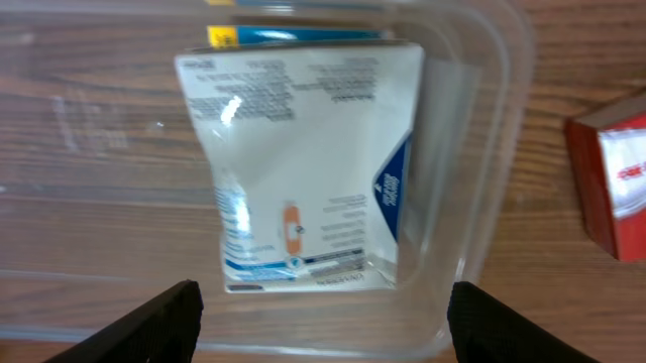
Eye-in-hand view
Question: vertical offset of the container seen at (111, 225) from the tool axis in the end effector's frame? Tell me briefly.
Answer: The gripper should go 5.4 cm down.

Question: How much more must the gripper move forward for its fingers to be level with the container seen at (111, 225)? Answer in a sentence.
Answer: To be level with the container seen at (111, 225), the gripper must still advance 12.4 cm.

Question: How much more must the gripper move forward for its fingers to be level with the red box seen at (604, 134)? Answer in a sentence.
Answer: To be level with the red box seen at (604, 134), the gripper must still advance 8.7 cm.

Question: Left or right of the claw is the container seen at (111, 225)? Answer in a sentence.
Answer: To center on the container seen at (111, 225), the arm must translate left.

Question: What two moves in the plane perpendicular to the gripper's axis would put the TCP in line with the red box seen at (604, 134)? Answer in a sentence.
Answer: The gripper should go 14.3 cm to the right and 2.4 cm up.

